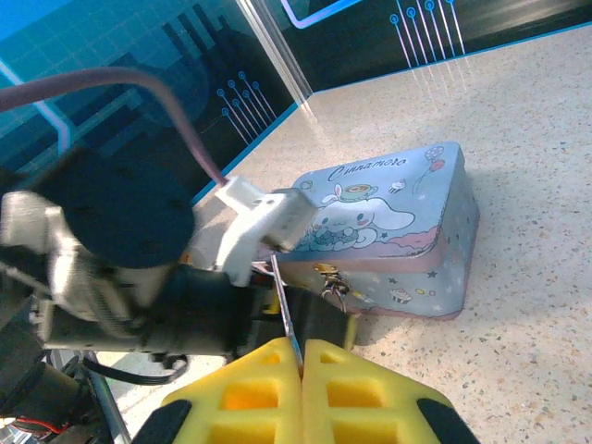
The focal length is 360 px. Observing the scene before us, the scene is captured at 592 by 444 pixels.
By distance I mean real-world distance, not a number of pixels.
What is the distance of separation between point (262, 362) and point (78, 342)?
158 mm

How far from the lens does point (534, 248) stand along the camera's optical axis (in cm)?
27.4

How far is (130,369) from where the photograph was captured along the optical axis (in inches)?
17.10

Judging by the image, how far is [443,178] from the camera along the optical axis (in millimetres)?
270

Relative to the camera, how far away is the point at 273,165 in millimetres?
687

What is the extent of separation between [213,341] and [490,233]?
0.240m

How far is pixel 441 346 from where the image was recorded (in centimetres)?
25.6

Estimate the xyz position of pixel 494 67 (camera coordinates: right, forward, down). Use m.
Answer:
(0.282, 0.514, -0.226)

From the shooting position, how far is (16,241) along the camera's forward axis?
0.154 m

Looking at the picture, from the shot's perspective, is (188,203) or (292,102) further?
(292,102)

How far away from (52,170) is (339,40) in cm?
76.9

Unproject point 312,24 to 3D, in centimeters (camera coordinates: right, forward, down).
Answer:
(3.3, 80.1, -44.8)

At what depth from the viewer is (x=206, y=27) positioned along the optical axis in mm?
798

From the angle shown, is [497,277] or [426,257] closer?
[426,257]

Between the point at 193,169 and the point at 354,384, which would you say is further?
the point at 193,169

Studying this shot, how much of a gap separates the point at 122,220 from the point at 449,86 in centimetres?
54.0

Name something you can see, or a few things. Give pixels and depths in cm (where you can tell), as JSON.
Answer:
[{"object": "tin", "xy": [407, 222], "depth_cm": 25.7}, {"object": "key", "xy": [287, 311]}]

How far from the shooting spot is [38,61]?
0.626m
